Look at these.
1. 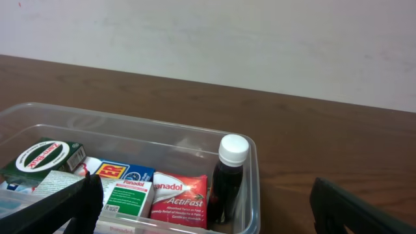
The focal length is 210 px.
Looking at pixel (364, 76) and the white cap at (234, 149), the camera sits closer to the white cap at (234, 149).
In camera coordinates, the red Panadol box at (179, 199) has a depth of 24 centimetres.
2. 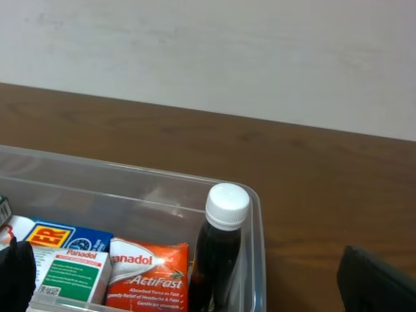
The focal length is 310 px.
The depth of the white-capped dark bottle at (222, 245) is 22 centimetres.
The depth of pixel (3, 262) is 8 centimetres.
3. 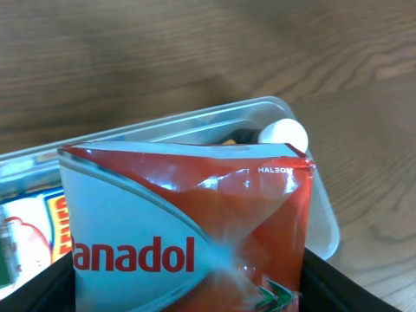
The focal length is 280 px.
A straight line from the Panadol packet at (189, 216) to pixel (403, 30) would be 59 centimetres long.
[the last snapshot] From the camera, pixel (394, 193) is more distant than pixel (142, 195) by 33 centimetres.
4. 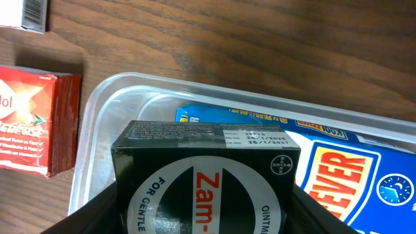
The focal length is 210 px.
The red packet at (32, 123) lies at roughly 16 centimetres from the camera.
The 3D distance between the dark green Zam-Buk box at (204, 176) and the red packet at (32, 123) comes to 16 centimetres.
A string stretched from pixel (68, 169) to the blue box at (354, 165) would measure 23 centimetres.
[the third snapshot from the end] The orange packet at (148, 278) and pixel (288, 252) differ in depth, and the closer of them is the orange packet at (148, 278).
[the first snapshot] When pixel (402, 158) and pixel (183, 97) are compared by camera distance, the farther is pixel (183, 97).
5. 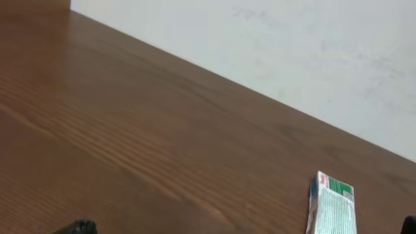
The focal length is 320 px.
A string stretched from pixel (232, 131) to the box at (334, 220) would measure 21 centimetres.
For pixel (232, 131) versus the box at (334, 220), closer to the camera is the box at (334, 220).
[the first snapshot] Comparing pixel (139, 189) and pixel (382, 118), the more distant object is pixel (382, 118).
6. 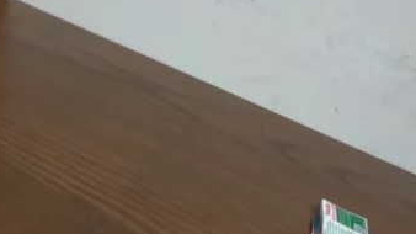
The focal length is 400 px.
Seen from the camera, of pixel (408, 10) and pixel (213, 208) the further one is pixel (408, 10).
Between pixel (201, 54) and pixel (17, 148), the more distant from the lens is pixel (201, 54).
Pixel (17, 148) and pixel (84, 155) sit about 6 centimetres from each other.
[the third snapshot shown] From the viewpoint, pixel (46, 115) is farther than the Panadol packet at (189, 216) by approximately 18 centimetres.
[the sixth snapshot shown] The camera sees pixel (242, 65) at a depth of 62 centimetres.
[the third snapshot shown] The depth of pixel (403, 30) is 50 centimetres.
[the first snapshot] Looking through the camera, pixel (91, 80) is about 59 centimetres away.
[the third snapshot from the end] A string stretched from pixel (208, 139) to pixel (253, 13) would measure 13 centimetres.
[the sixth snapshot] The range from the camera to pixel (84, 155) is 40 centimetres.
